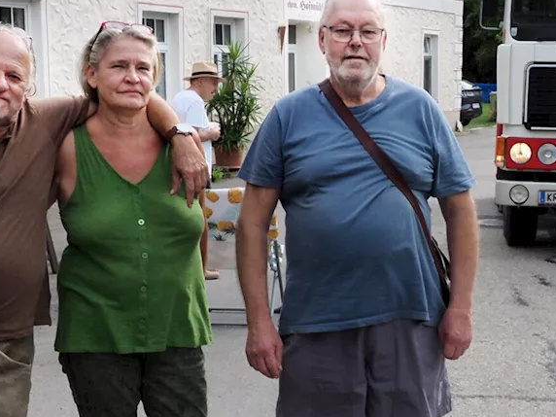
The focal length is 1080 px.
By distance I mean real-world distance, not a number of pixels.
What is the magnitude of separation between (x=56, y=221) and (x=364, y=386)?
10.8 metres

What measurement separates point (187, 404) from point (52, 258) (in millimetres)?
5646

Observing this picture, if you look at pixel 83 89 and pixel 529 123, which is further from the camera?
pixel 529 123

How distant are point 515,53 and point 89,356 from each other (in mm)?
7171

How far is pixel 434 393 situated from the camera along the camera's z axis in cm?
336

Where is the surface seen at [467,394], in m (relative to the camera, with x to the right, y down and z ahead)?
(1.02, 1.01, 5.78)

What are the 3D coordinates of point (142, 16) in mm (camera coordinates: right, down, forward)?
(-2152, -3081, 17563)

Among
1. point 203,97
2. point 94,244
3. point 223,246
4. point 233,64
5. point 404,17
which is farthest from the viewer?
point 404,17

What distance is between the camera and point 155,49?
3317 millimetres

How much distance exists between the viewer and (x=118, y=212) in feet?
10.5

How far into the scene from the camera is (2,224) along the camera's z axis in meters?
3.15

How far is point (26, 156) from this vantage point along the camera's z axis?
3.18 metres

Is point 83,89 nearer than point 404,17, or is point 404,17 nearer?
point 83,89

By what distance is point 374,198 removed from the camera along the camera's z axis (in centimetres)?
323

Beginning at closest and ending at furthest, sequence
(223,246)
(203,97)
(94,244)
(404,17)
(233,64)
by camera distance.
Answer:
(94,244) < (223,246) < (203,97) < (233,64) < (404,17)

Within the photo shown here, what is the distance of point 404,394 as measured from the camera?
10.8 feet

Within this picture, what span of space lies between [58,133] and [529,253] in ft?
25.6

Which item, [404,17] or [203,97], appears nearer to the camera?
[203,97]

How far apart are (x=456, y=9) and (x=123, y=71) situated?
28103mm

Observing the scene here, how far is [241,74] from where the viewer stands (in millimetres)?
19011

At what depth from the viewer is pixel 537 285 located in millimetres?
8829

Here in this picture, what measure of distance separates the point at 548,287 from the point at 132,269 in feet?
20.1

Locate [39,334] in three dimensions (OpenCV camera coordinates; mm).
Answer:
(-1598, 852, 7496)
